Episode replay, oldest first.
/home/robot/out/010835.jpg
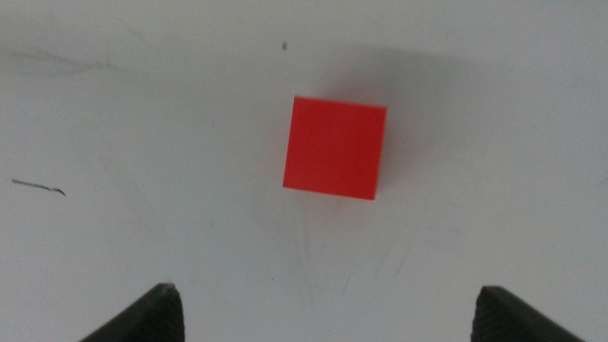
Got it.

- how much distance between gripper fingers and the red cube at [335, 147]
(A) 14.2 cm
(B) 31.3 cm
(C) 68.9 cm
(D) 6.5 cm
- A
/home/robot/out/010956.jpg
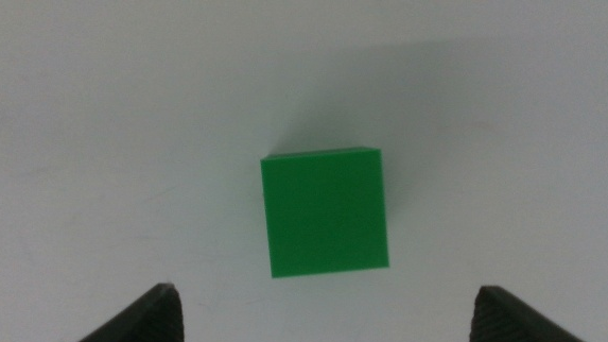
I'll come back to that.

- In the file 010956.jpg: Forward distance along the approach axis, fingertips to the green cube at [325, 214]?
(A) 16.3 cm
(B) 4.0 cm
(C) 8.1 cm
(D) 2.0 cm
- C
